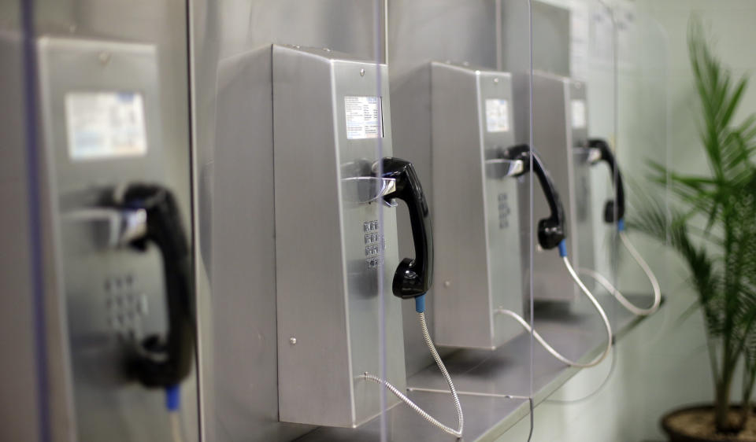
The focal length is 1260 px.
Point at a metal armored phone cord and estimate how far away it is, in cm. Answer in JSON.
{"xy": [443, 370], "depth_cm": 204.0}
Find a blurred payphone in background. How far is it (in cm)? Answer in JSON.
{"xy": [563, 169], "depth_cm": 261.7}
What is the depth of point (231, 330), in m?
1.772
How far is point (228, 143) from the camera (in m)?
1.747
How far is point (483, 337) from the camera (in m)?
2.236
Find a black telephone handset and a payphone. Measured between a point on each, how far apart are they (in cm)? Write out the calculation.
Black telephone handset: at (176, 274), depth ~ 148.6 cm
Payphone: at (341, 240), depth ~ 174.8 cm
Difference across the image ~ 19.1 cm
Depth difference = 174.8 - 148.6 = 26.2 cm
Total distance = sqrt(difference across the image**2 + depth difference**2) = sqrt(19.1**2 + 26.2**2) = 32.4 cm
